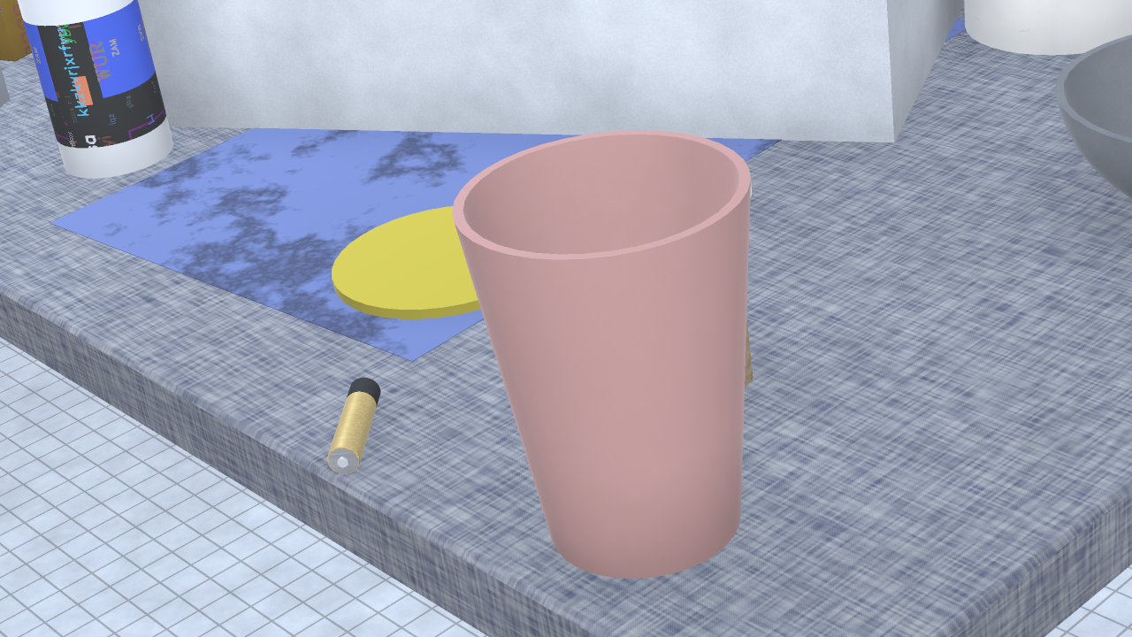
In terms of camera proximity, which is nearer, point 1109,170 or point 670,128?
point 1109,170

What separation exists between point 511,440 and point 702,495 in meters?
0.101

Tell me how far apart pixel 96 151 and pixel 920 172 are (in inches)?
14.40

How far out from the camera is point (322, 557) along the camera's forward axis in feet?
6.554

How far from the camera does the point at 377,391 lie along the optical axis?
62.9 centimetres

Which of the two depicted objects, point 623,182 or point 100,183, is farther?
point 100,183

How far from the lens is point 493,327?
0.503 m

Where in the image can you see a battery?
[354, 425]

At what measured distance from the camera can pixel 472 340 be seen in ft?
2.185

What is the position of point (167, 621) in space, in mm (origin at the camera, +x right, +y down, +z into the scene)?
(-411, 312, 1933)

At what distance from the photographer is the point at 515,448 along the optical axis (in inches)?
23.56

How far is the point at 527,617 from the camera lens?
536 mm

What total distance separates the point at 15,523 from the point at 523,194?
1743mm

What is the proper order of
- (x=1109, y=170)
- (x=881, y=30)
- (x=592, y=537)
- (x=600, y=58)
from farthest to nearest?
(x=600, y=58), (x=881, y=30), (x=1109, y=170), (x=592, y=537)

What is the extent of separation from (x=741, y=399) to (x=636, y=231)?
0.060m

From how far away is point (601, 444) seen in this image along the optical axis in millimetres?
502

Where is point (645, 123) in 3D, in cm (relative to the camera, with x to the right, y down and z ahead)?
(3.4, -8.4, 80.4)

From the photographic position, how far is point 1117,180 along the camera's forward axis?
26.01 inches
